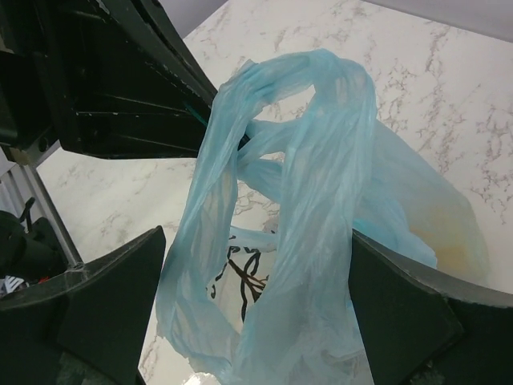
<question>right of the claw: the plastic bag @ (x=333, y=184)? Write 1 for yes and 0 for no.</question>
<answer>1</answer>
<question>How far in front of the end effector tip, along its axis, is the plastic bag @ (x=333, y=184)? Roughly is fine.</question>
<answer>~1 cm</answer>
